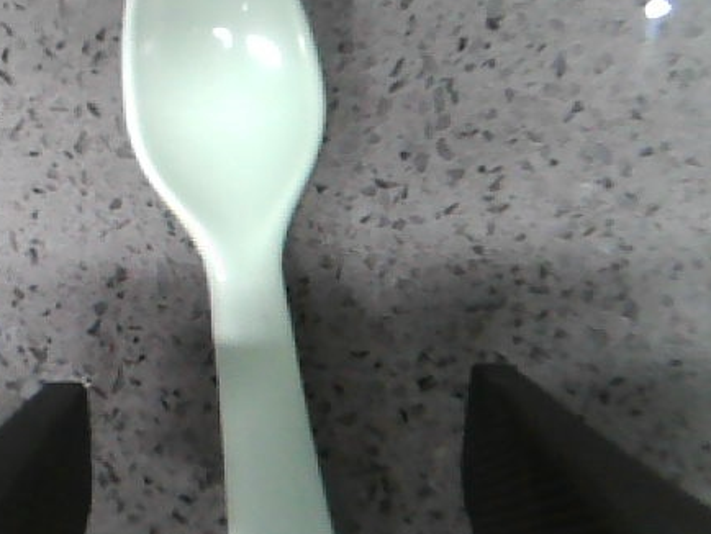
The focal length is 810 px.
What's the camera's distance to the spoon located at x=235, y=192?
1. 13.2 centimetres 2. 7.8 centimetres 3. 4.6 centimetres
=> 1. 13.2 centimetres
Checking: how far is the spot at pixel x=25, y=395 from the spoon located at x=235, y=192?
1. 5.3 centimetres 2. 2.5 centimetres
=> 1. 5.3 centimetres
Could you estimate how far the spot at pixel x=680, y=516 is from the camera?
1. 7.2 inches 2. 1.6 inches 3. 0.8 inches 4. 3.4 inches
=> 4. 3.4 inches
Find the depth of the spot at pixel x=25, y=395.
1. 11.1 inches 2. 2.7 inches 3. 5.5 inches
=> 3. 5.5 inches
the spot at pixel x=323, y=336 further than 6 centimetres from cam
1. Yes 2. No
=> 1. Yes
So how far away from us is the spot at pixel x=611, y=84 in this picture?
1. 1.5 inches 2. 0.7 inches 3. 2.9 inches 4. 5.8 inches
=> 4. 5.8 inches
